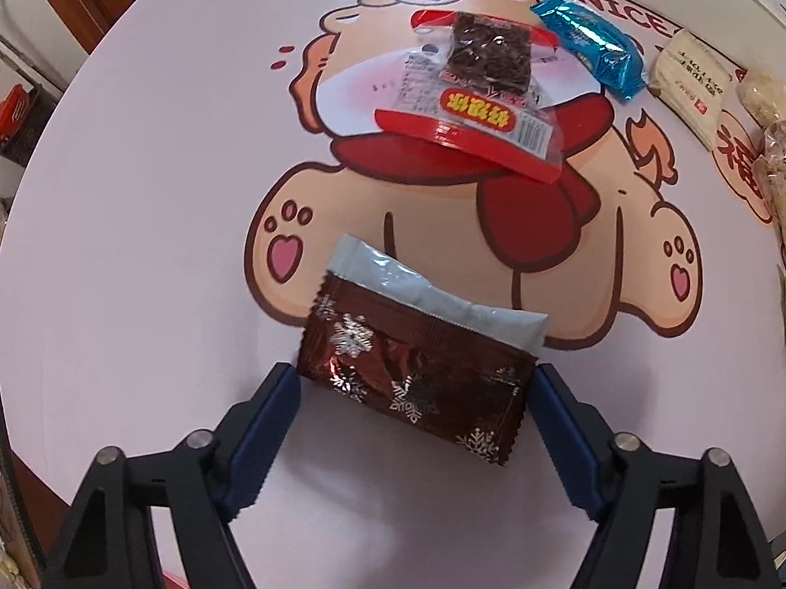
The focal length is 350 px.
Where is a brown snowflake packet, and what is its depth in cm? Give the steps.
Pixel: (432, 373)
Edges: (395, 418), (446, 293)
Size in pixels = √((446 − 395)² + (418 − 293)²) = 135 px
Physical size ≈ 4.3 cm
Depth = focal length × physical size / size in pixels = 350 × 4.3 / 135 = 11.1 cm
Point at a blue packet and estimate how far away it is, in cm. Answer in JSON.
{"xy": [607, 51], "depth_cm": 13.8}
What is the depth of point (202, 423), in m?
0.114
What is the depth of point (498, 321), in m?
0.111
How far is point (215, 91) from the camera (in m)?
0.156
